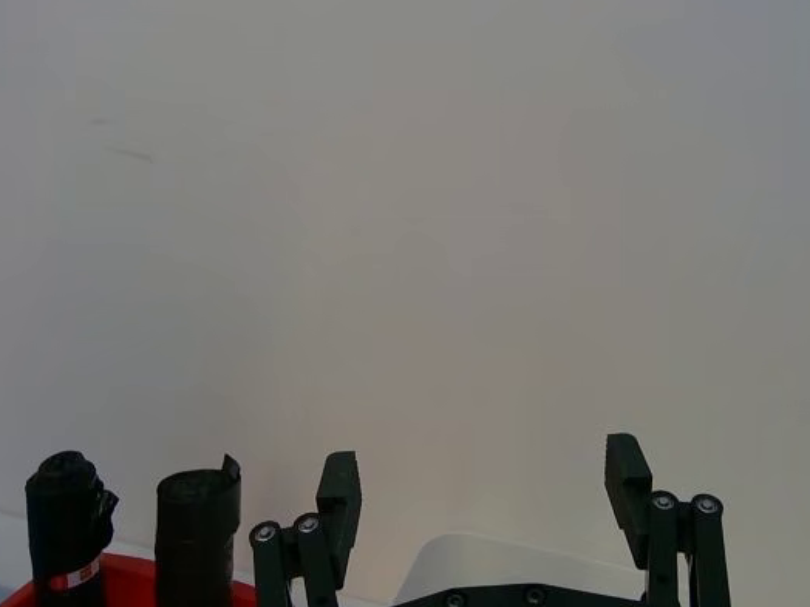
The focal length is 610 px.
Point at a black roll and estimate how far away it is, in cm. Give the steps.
Position in the image: (198, 521)
Edges: (157, 542), (232, 545)
Size in the image = √((232 − 157)² + (545 − 542)²) = 75 px
Physical size ≈ 4.4 cm
Distance from the camera = focal length × physical size ÷ size in the image = 610 × 4.4 ÷ 75 = 35.8 cm
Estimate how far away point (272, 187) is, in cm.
46.1
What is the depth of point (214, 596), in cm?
37.8
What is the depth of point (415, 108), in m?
0.426
